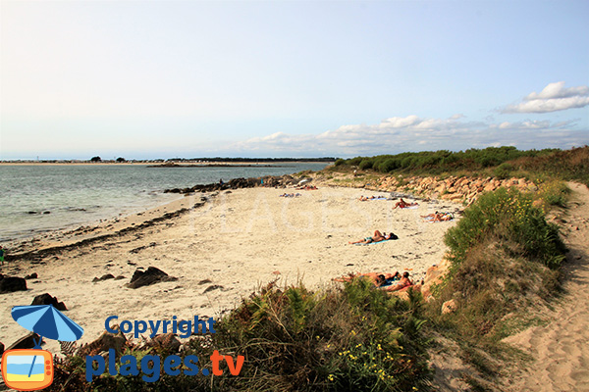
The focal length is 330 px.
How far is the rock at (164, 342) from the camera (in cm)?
350.0
